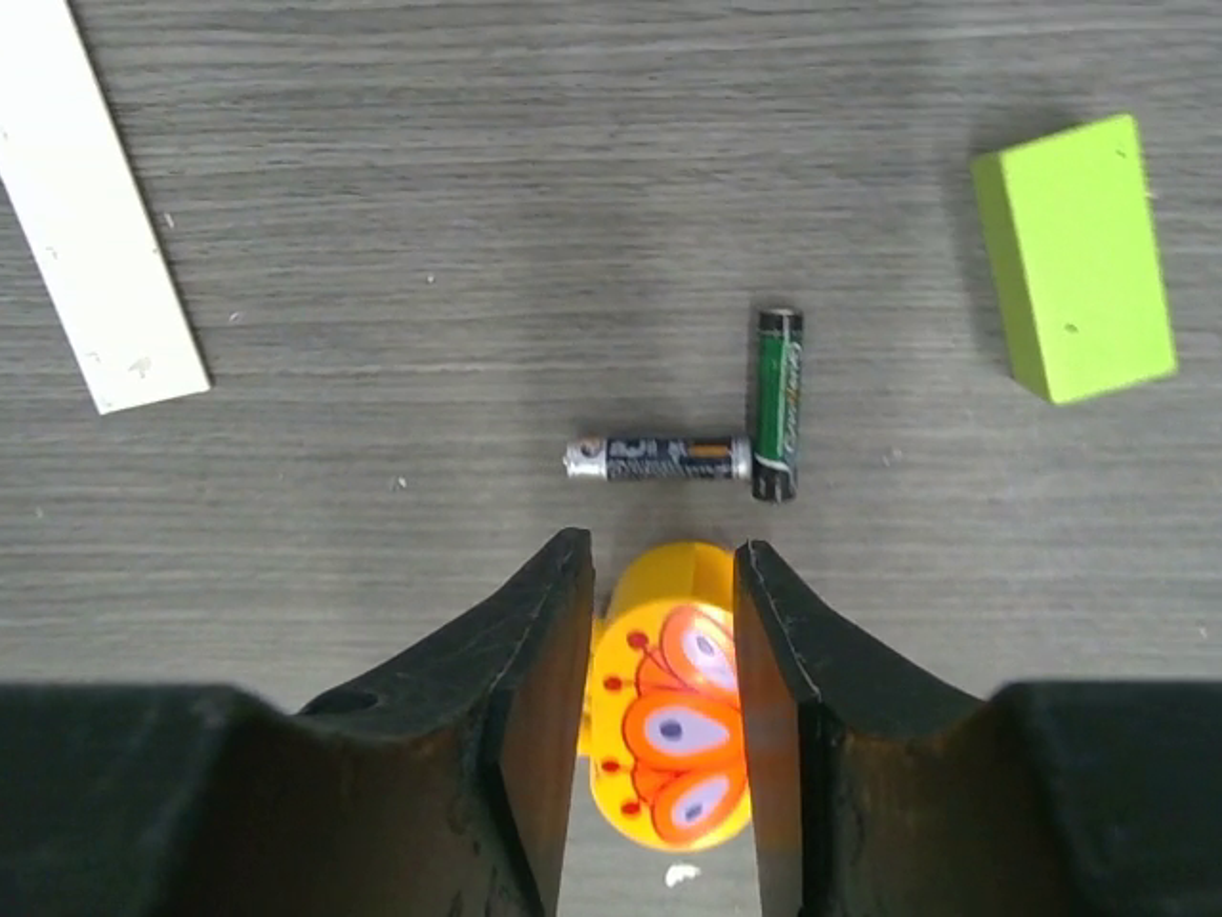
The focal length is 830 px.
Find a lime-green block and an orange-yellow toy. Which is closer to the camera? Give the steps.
Lime-green block: pixel (1074, 258), depth ≈ 15.5 cm
Orange-yellow toy: pixel (676, 717), depth ≈ 17.7 cm
Compare the depths: 15.5 < 17.7
Closer to the camera: lime-green block
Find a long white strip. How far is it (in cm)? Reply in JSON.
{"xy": [62, 211], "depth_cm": 18.6}
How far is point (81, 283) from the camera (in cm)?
19.0
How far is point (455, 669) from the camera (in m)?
0.085
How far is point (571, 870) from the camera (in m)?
0.230
